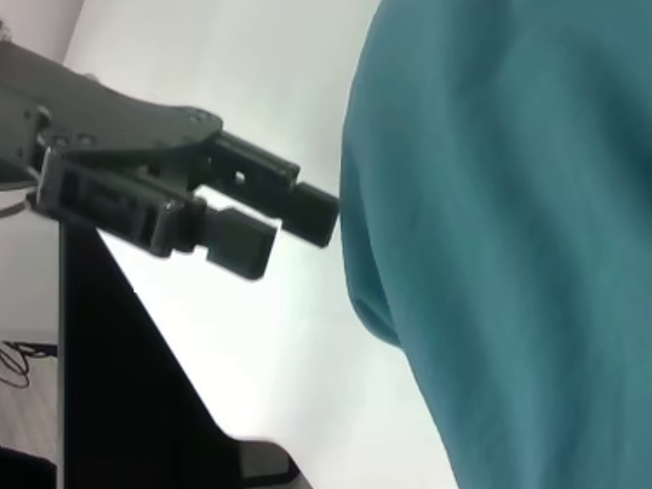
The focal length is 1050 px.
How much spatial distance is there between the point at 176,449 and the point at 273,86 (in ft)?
1.154

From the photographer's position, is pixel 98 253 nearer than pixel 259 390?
No

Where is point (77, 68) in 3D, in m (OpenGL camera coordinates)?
(-0.175, 0.125, -0.768)

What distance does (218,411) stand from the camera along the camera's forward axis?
1.564ft

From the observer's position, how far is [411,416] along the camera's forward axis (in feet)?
1.185

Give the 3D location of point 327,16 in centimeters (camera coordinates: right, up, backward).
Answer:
(0.1, 10.4, -48.2)

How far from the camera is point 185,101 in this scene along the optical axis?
0.598 m

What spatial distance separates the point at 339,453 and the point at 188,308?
0.535ft

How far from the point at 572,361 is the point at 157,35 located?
0.468 m

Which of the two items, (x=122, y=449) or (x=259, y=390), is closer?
(x=259, y=390)

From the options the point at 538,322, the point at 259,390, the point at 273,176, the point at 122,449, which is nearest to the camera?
the point at 538,322

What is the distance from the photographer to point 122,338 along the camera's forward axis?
76.4cm

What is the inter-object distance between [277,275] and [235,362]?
4.5 cm

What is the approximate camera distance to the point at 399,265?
0.295 m

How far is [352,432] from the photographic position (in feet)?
1.273

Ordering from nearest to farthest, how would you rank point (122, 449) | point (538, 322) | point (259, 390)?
point (538, 322), point (259, 390), point (122, 449)

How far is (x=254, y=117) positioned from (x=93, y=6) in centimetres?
29.4

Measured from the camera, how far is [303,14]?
0.502m

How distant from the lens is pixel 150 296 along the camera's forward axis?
56.8 cm

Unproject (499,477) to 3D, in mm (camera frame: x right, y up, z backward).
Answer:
(42, -57, -256)

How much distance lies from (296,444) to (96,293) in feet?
1.228

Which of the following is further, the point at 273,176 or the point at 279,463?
the point at 279,463

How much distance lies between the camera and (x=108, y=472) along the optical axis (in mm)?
699
